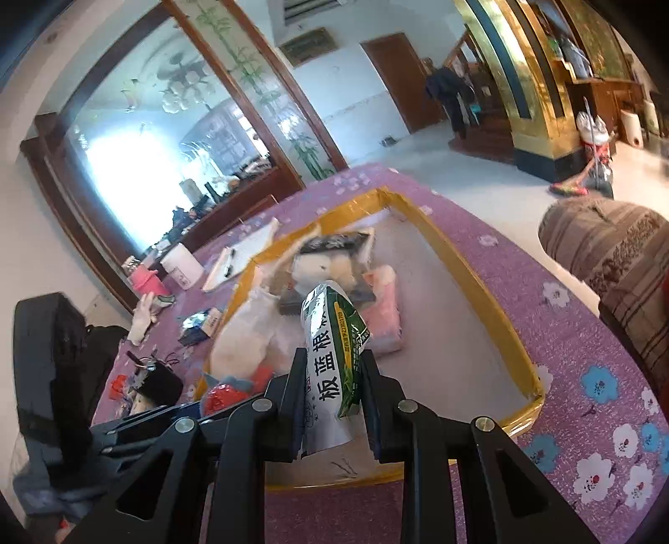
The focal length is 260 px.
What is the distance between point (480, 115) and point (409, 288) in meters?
3.311

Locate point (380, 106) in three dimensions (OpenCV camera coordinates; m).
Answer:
(0.893, -3.236, 3.653)

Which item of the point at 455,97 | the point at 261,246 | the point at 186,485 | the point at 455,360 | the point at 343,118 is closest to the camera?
the point at 186,485

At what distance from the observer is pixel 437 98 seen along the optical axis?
209.3cm

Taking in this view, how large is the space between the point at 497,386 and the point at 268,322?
0.177m

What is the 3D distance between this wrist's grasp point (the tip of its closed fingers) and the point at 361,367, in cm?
3.1

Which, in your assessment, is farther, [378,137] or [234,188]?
[378,137]

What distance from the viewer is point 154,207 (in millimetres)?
1370

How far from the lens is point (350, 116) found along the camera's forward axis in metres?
3.708

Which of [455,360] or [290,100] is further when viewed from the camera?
[290,100]

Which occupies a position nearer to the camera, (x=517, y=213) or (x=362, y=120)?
(x=517, y=213)

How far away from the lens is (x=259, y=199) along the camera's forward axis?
1.211 meters

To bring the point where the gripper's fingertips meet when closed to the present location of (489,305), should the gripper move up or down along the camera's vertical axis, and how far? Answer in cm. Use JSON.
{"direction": "up", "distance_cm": 2.7}

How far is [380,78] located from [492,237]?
4924 mm

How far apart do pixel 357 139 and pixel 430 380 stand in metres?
4.640

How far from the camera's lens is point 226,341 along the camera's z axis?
22.1 centimetres

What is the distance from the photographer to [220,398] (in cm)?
14.8

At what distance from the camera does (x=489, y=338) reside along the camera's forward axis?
136mm

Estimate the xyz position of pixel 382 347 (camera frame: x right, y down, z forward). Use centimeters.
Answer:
(3.5, 4.0, 16.9)

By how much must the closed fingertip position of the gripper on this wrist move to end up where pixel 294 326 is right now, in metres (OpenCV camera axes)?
(-0.029, -0.007, 0.073)

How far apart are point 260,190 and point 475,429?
1308mm

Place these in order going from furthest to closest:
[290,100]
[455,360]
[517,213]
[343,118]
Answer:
1. [343,118]
2. [517,213]
3. [290,100]
4. [455,360]

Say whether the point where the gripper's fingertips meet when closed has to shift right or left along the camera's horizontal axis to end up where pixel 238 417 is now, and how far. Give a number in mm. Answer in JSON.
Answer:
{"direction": "left", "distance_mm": 30}

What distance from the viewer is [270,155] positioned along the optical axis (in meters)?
1.119

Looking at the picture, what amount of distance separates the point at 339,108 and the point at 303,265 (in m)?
4.609

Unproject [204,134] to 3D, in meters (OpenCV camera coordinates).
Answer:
(-0.726, -0.896, 1.157)

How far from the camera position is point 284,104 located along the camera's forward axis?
3.561 feet
